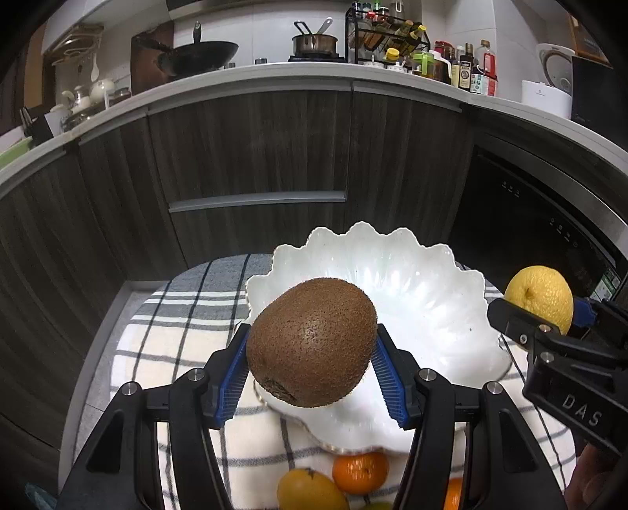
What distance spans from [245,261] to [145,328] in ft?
0.631

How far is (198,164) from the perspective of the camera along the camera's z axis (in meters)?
0.621

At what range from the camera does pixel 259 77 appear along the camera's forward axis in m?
0.466

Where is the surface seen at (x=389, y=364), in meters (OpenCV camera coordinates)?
(0.029, 0.036, 0.080)

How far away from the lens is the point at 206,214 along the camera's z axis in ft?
2.390

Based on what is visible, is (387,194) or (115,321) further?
(115,321)

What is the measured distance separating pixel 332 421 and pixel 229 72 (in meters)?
0.717

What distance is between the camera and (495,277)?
21.81 inches

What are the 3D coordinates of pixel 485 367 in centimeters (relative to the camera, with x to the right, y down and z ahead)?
(17.9, 10.3, 18.5)

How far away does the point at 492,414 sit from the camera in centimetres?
4.7

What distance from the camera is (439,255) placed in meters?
0.295

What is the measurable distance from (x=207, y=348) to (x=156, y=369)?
75 millimetres

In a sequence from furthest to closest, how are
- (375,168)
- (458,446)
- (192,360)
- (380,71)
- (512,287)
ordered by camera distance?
1. (375,168)
2. (380,71)
3. (192,360)
4. (458,446)
5. (512,287)

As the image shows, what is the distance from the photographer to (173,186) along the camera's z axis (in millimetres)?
653

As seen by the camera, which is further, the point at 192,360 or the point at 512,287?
the point at 192,360

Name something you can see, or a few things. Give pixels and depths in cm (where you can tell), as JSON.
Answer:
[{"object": "white scalloped bowl", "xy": [424, 297], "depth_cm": 30.0}, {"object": "tangerine", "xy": [359, 471], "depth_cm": 13.4}, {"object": "yellow-orange fruit", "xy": [309, 490]}, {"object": "lemon", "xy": [540, 295]}, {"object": "checked cloth", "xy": [176, 337], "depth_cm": 26.6}, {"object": "brown kiwi", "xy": [311, 341], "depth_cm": 8.1}]

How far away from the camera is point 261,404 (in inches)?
8.30

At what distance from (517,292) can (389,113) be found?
2.090 feet
